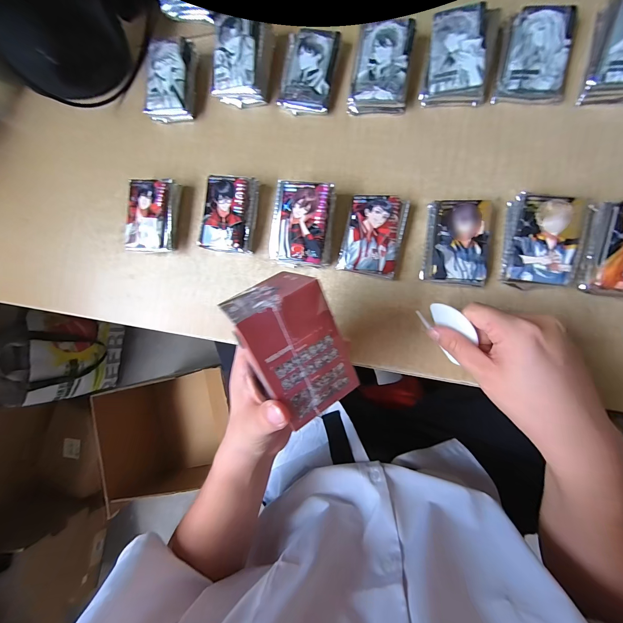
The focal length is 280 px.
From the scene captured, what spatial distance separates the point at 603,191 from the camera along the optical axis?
0.296 m

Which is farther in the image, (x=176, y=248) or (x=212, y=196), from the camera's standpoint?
(x=176, y=248)

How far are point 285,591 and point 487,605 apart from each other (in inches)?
6.48

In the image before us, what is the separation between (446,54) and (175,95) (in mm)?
323

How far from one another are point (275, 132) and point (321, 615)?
49.6 cm

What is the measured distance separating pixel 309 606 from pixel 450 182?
433 millimetres

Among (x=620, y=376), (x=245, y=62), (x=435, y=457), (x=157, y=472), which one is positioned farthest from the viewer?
(x=157, y=472)

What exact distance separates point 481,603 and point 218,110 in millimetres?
588

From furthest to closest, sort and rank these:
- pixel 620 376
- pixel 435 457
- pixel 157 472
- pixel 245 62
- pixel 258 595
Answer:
1. pixel 157 472
2. pixel 435 457
3. pixel 245 62
4. pixel 620 376
5. pixel 258 595

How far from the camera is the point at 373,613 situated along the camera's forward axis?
22.7cm

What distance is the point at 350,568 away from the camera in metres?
0.275

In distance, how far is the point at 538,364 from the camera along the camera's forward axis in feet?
0.703

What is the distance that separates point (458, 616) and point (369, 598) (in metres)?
0.070

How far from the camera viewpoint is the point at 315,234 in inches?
12.22

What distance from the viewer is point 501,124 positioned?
31.3 centimetres

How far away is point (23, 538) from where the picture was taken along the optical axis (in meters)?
0.934

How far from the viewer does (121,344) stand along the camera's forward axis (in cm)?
101.2

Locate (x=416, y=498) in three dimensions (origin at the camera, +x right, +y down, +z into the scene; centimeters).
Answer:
(12.2, 21.9, 32.9)

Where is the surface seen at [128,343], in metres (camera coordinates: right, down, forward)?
(-0.665, 0.118, 1.024)

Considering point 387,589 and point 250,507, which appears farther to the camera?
point 250,507

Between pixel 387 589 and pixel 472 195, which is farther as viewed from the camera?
pixel 472 195

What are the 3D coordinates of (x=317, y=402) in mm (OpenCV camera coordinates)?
(5, 69, 216)

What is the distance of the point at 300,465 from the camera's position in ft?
1.413
